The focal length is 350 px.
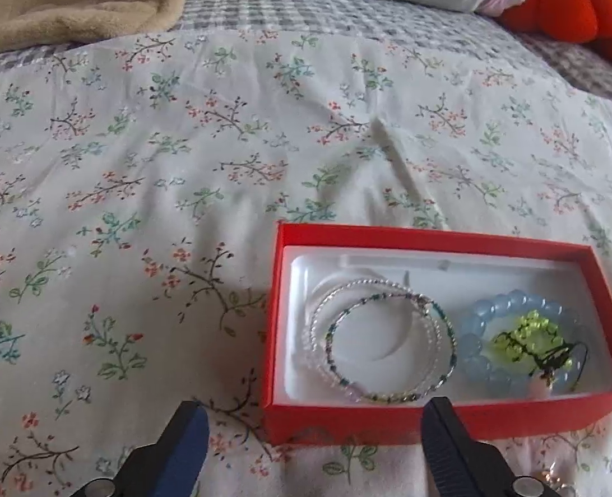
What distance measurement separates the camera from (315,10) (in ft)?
1.611

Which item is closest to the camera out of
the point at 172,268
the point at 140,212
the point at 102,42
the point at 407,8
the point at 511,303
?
the point at 511,303

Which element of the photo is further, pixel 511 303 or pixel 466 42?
pixel 466 42

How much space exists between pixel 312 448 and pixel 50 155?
1.110 feet

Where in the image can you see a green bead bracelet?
(531,338)

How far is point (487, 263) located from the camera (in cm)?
20.3

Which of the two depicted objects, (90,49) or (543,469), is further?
(90,49)

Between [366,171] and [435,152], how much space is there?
81 millimetres

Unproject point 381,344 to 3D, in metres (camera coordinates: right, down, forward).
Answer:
(0.035, 0.044, 0.185)

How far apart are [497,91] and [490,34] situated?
24.8 centimetres

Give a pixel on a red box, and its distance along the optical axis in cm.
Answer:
[373, 425], 15.4 cm

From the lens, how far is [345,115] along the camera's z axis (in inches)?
14.94

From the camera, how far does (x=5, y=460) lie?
14.7cm

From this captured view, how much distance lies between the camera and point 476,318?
0.183 m

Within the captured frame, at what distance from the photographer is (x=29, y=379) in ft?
0.594

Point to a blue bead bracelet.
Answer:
[491, 308]

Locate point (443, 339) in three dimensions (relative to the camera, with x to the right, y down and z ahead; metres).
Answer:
(0.064, 0.041, 0.179)

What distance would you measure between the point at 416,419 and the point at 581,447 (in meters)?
0.120

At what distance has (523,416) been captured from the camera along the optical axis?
0.149 m

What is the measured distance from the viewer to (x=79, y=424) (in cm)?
16.9
